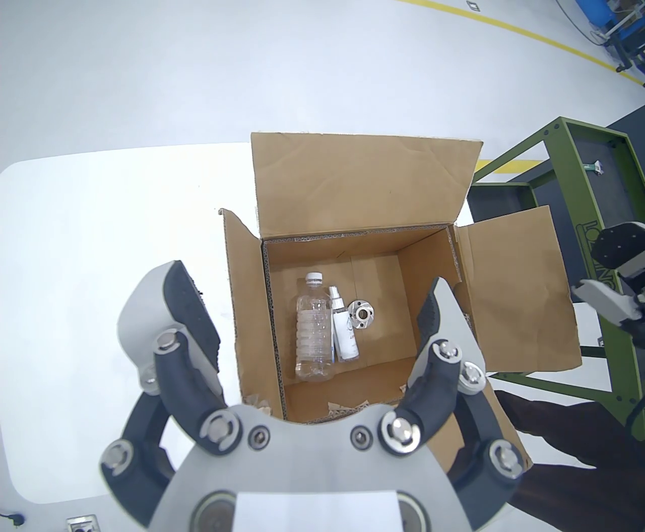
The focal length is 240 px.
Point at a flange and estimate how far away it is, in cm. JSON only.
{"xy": [361, 312], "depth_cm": 48.0}
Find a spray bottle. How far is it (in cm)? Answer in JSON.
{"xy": [344, 336], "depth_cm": 43.5}
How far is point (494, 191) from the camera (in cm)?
86.4
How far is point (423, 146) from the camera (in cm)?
29.8
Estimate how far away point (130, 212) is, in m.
0.422
